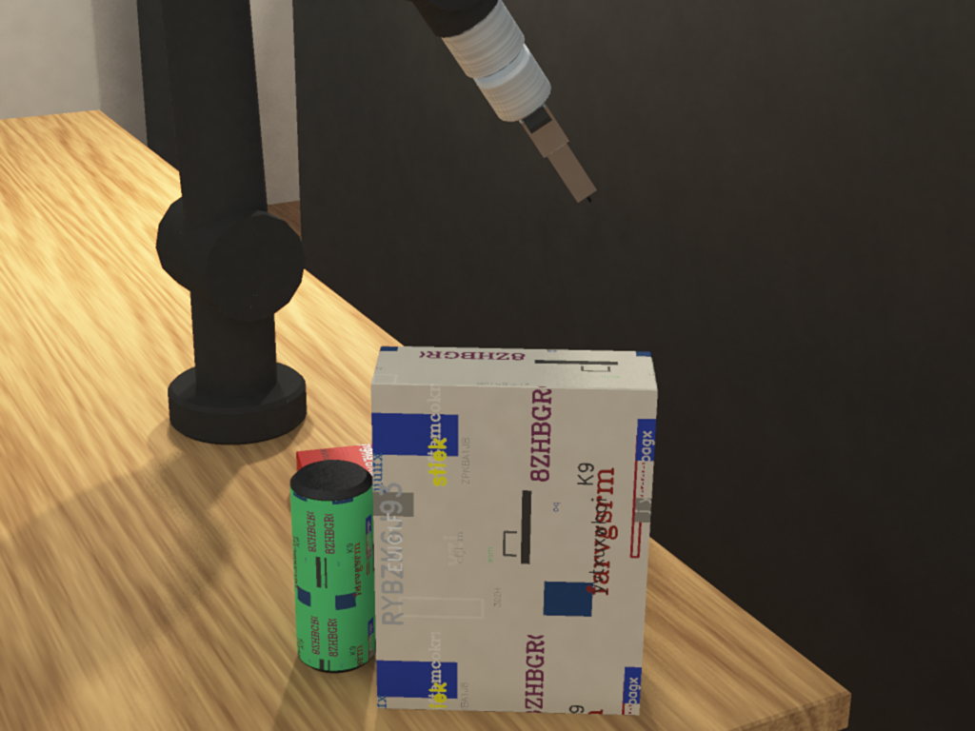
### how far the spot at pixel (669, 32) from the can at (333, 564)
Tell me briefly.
approx 2.9 ft

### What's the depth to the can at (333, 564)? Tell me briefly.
Roughly 3.2 ft.

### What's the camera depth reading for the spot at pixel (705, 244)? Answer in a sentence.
Its depth is about 5.4 ft.

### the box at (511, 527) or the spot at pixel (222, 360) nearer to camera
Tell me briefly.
the box at (511, 527)

